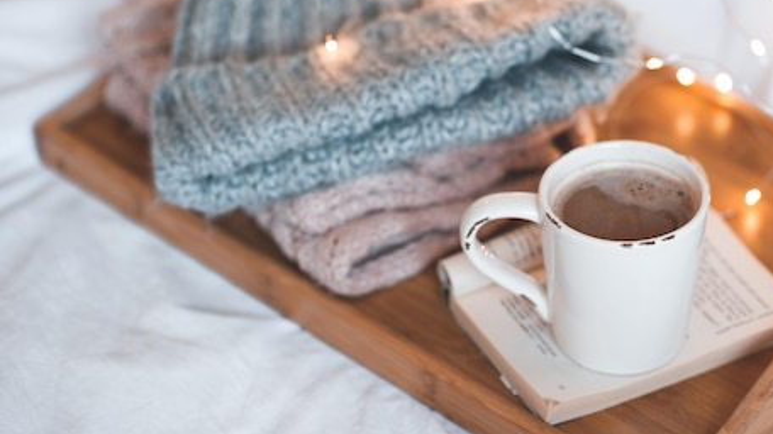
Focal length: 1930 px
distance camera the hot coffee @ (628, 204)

~942 mm

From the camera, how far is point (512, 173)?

~1086 mm

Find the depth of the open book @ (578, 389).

~943 mm

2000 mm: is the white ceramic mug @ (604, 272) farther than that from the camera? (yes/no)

no

